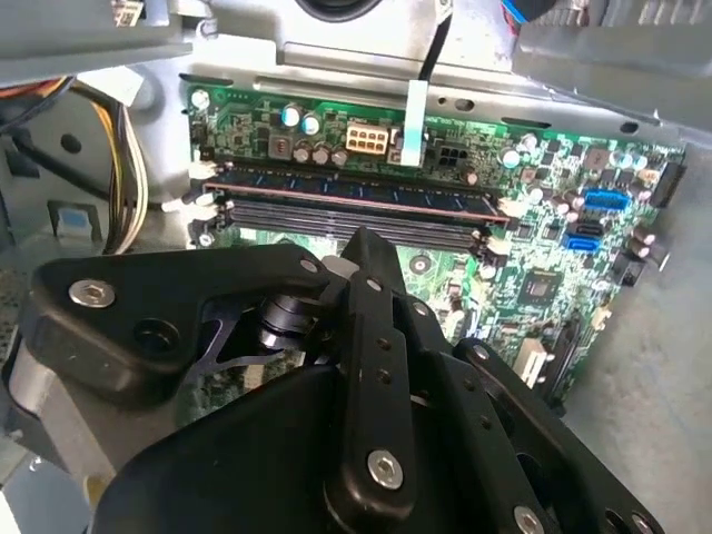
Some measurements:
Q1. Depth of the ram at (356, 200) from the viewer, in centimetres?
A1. 19.4

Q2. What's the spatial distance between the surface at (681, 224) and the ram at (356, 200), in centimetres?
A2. 16.5

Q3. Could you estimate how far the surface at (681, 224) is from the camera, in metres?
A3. 0.218

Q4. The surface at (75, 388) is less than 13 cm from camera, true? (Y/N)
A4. Y

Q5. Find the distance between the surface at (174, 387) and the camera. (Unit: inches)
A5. 2.7

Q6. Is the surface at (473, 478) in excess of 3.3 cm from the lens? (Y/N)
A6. Y

